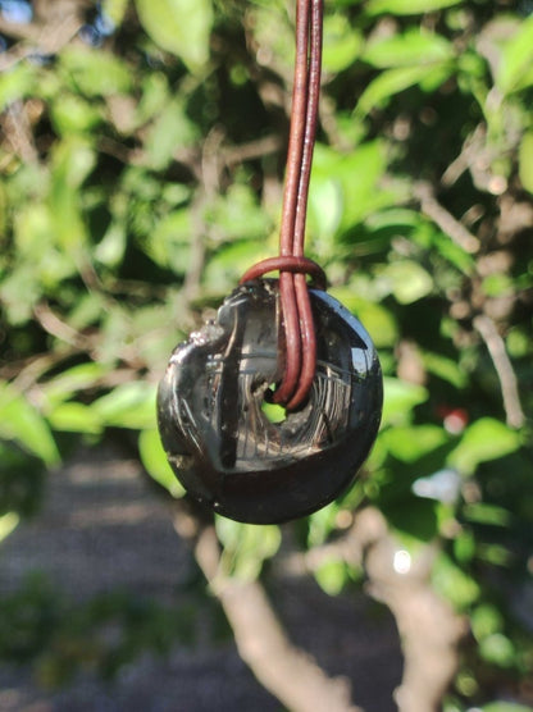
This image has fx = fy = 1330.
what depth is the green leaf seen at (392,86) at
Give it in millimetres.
719 millimetres

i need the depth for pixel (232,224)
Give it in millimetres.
809 millimetres

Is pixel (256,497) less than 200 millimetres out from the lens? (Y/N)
N

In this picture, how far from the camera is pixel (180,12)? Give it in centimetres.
71.7 centimetres

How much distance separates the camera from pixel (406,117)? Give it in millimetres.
835 millimetres

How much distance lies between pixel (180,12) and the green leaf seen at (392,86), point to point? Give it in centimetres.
12.1 centimetres

